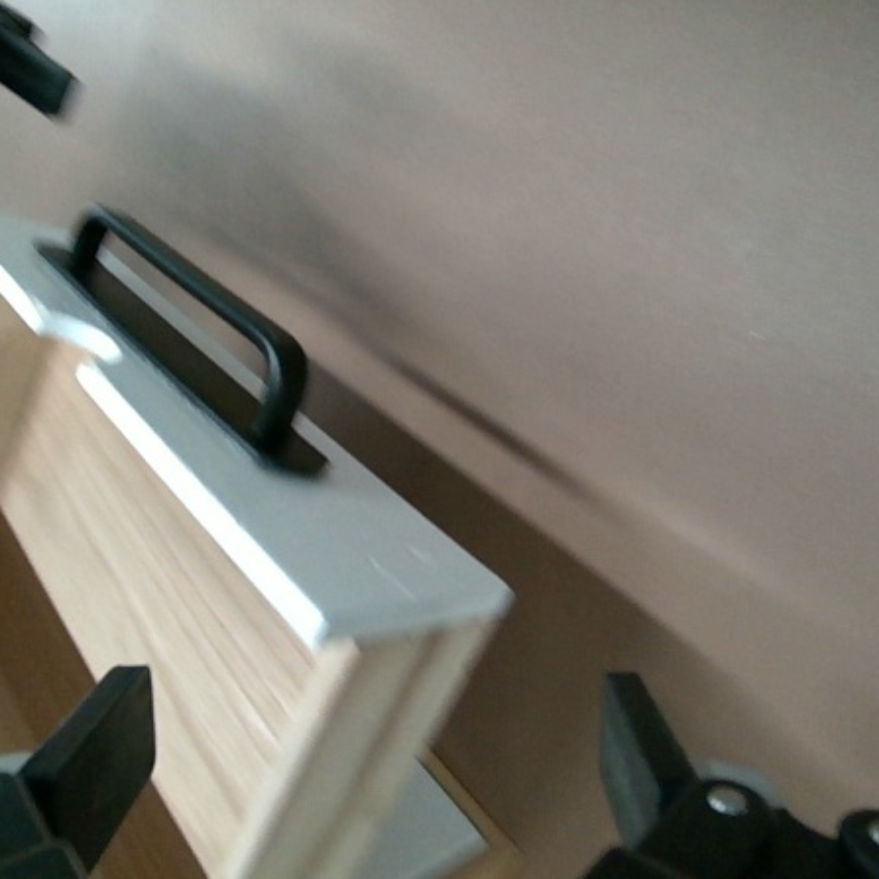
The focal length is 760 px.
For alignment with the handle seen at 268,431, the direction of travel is left.
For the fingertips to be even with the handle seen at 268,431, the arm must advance 4.1 in.
